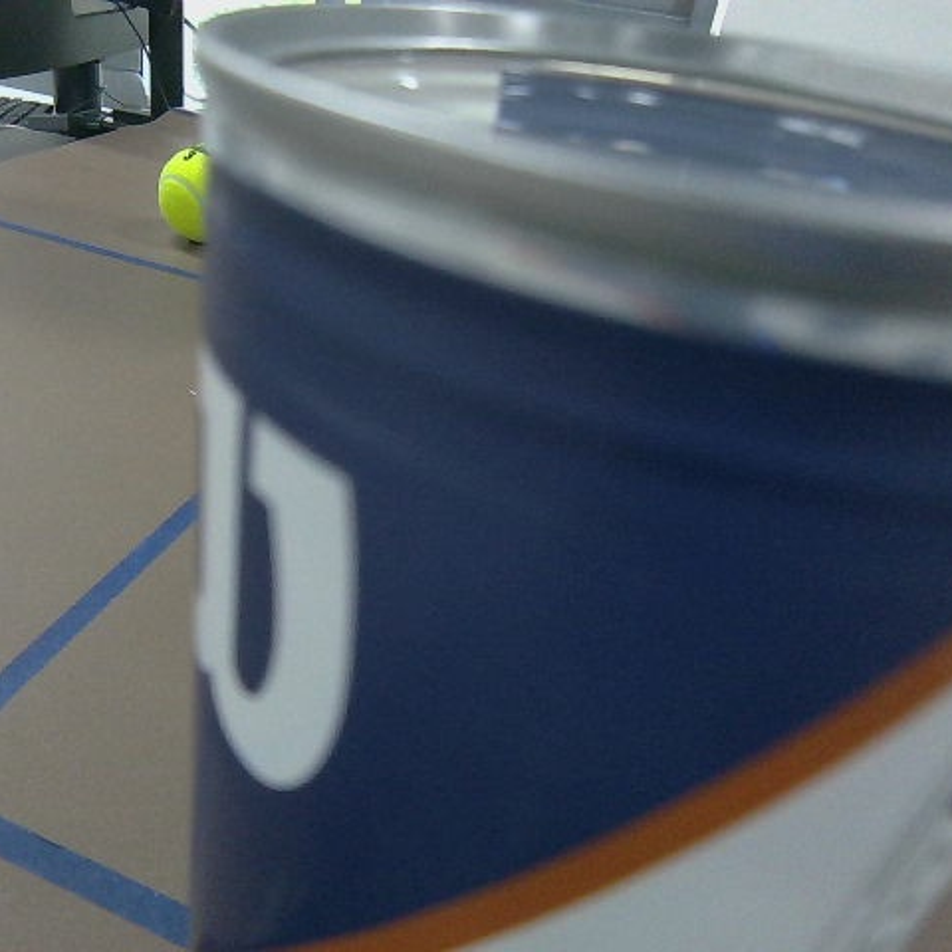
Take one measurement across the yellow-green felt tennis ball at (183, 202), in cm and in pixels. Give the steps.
Actual span ≈ 5.8 cm
Edges: (183, 149), (183, 237)
Apparent span = 237 - 149 = 88 px
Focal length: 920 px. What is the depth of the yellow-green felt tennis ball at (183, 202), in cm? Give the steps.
Distance = focal length · actual span / apparent span = 920 · 5.8 / 88 = 60.6 cm
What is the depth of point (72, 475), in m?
0.39
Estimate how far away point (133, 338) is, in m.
0.52
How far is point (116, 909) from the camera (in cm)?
23.0
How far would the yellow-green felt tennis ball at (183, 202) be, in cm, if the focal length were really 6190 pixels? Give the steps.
Distance = focal length · actual span / apparent span = 6190 · 5.8 / 88 = 408.0 cm
